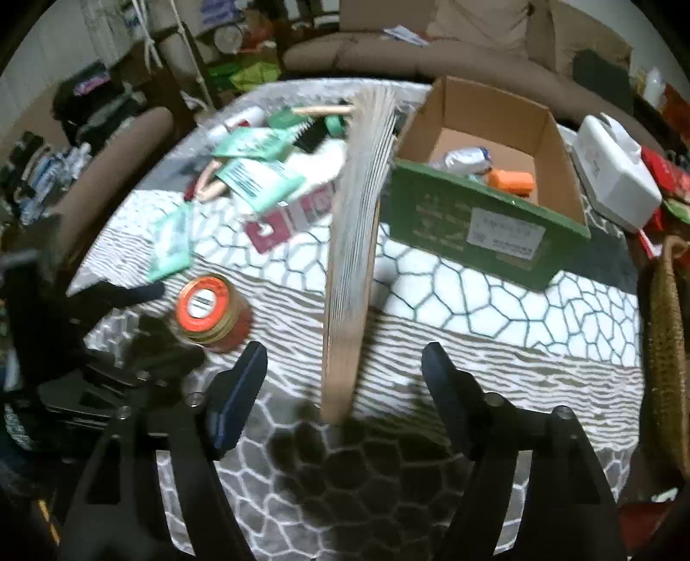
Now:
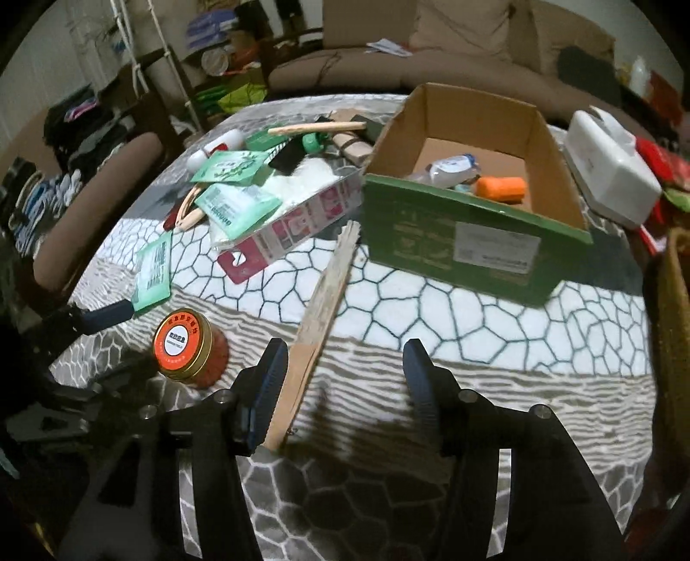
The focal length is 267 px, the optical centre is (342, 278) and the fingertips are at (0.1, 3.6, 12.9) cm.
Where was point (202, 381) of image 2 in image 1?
[225, 345]
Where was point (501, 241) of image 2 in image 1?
[511, 228]
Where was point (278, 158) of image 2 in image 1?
[302, 137]
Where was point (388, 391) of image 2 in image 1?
[404, 357]
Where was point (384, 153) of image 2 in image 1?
[409, 141]
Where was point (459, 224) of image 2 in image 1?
[474, 210]
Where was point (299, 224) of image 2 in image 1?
[324, 200]
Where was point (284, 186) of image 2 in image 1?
[308, 164]
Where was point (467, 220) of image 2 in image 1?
[482, 207]
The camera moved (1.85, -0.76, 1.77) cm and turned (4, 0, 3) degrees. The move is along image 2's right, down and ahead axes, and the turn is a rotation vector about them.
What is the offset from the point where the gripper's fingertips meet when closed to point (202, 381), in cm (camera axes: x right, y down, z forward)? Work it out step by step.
In image 1: (225, 345)
Lens distortion: too large to triangulate
Depth ≈ 17.9 cm
Right of the camera ≈ -11.1 cm
Down from the camera ≈ 8.2 cm
From the fingertips = (right, down, depth) - fingertips = (-11.1, 8.2, 17.9) - (0.1, 3.6, 12.9) = (-11.2, 4.6, 5.0) cm
Between the fingers? no
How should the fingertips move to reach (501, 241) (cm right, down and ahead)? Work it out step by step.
In image 1: (511, 228)
Lens distortion: too large to triangulate
Depth ≈ 14.8 cm
Right of the camera ≈ 10.2 cm
Down from the camera ≈ -2.3 cm
From the fingertips = (right, down, depth) - fingertips = (10.2, -2.3, 14.8) - (0.1, 3.6, 12.9) = (10.1, -5.9, 1.9) cm
Between the fingers? no
